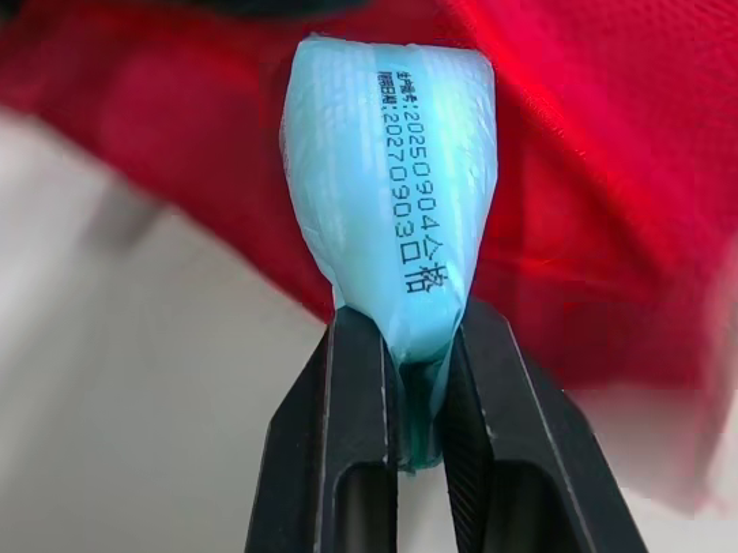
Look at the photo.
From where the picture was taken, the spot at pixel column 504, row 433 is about 0.061 m away.
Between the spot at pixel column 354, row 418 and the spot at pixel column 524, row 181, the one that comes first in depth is the spot at pixel column 354, row 418.
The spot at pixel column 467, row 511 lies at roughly 0.066 m from the camera.
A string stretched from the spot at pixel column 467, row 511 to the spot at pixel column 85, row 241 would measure 0.115 m.
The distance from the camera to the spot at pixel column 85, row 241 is 0.133 m.
